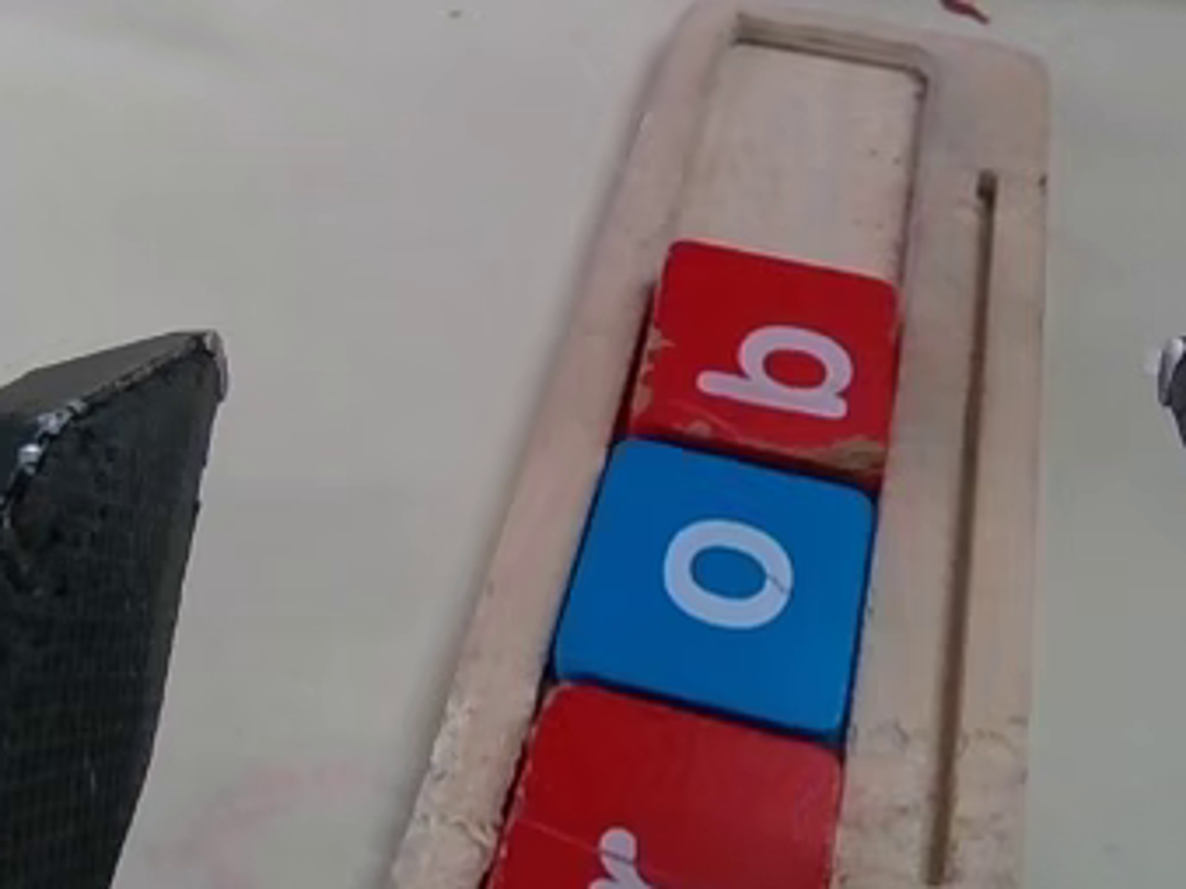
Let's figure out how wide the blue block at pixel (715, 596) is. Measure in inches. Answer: 1.2 in.
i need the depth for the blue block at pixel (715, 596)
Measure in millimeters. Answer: 147 mm.
